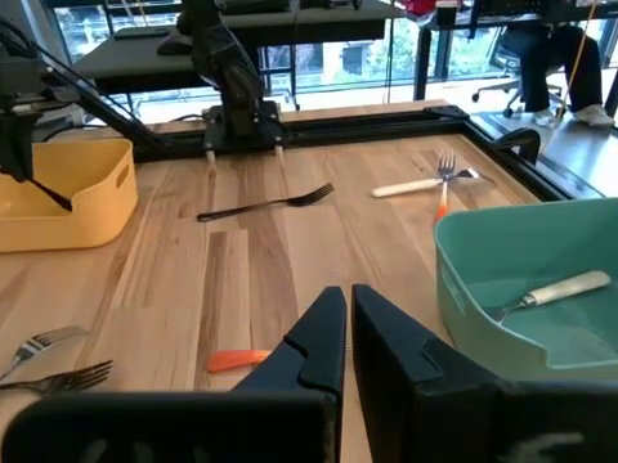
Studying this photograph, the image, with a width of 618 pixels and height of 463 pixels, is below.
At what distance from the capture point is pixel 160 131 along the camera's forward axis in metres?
0.758

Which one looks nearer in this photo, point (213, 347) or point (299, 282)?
point (213, 347)

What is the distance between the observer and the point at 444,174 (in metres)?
0.583

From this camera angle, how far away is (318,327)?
0.078m

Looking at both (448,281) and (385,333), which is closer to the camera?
(385,333)

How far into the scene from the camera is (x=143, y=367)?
1.096 feet

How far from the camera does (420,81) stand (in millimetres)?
2681

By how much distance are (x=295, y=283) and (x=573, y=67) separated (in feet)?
10.766

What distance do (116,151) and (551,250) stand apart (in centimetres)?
50.9

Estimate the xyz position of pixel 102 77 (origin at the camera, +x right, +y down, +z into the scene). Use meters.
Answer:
(-0.478, -0.355, 0.957)

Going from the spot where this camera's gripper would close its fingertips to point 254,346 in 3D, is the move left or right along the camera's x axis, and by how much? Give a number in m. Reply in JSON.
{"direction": "left", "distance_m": 0.055}

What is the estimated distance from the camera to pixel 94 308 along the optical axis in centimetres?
39.2

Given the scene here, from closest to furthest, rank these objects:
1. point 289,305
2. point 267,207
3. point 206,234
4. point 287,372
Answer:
point 287,372
point 289,305
point 206,234
point 267,207

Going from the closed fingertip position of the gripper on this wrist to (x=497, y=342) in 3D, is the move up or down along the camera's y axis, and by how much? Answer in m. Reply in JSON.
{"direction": "down", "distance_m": 0.052}

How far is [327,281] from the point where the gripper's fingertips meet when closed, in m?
0.305

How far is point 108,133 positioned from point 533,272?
0.708 meters

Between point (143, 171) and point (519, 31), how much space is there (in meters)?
3.104

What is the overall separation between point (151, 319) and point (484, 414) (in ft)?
1.242

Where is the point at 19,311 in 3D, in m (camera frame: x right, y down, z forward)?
(-0.274, 0.076, 0.391)

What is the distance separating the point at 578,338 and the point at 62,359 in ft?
1.389

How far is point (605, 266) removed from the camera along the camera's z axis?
0.386 meters

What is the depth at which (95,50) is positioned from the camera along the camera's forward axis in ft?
3.686

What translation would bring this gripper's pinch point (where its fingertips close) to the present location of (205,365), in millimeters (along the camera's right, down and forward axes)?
(-93, 89, 224)

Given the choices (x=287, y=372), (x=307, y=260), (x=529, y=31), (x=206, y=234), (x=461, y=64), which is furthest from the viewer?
(x=461, y=64)

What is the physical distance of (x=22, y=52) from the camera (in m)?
0.542

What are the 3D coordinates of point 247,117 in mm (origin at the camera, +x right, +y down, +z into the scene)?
(-97, -181, 663)

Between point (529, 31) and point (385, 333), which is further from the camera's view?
point (529, 31)
